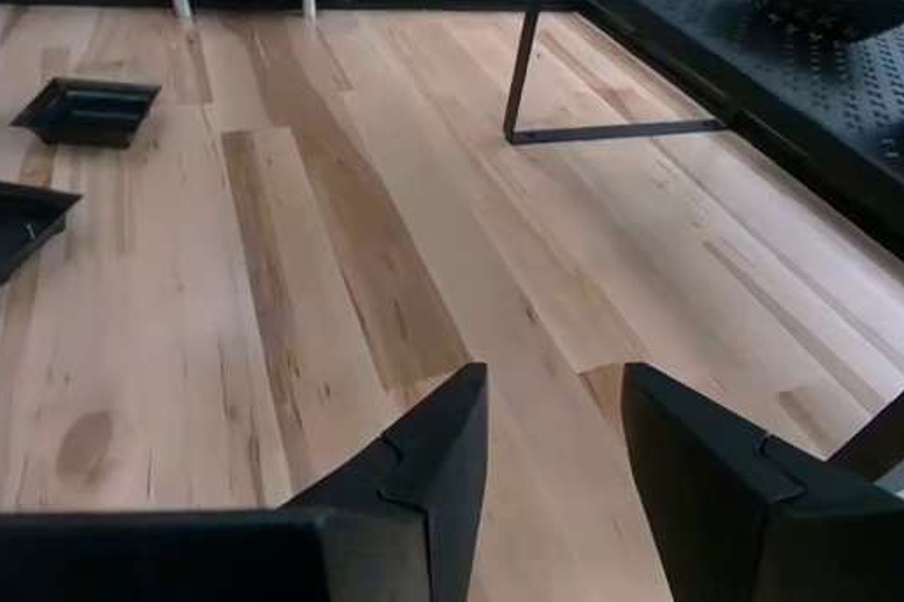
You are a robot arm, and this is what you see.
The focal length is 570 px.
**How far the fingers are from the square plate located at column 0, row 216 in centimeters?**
31.4 centimetres

